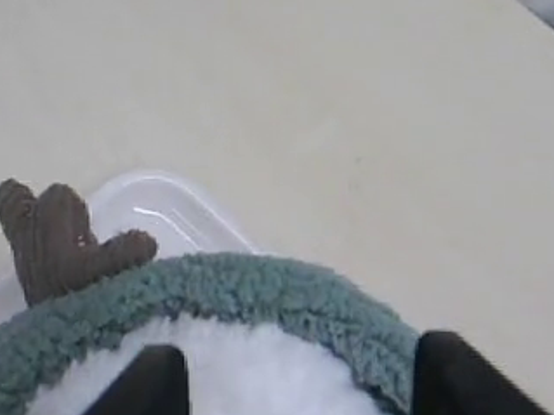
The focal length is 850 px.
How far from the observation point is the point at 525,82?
462mm

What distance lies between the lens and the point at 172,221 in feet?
1.30

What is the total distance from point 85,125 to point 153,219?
0.06m

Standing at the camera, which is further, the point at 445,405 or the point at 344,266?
the point at 344,266

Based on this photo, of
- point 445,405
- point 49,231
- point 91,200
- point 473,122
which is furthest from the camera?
point 473,122

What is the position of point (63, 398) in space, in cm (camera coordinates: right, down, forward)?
(-5.5, 4.9, 22.0)

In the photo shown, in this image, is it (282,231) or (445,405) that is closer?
(445,405)

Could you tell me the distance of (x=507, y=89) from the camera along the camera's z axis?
0.46m

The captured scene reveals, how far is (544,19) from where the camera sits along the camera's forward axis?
1.581 ft

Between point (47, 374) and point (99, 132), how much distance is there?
199 mm

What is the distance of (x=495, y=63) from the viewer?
1.519 feet

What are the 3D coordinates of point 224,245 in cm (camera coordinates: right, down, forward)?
(-2.4, 1.8, 39.4)

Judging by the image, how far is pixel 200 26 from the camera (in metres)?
0.44

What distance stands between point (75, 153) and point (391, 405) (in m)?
0.23

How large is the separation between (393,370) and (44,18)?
0.935 feet

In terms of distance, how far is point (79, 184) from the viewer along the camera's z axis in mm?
396

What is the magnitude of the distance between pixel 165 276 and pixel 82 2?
24.0 cm

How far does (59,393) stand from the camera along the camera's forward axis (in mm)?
222

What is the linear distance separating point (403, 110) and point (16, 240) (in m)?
0.23

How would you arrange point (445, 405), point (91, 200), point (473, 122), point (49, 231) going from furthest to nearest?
point (473, 122)
point (91, 200)
point (49, 231)
point (445, 405)

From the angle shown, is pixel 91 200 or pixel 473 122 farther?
pixel 473 122

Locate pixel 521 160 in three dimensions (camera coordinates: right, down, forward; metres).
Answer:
(0.126, -0.024, 0.444)

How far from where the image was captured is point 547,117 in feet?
1.50
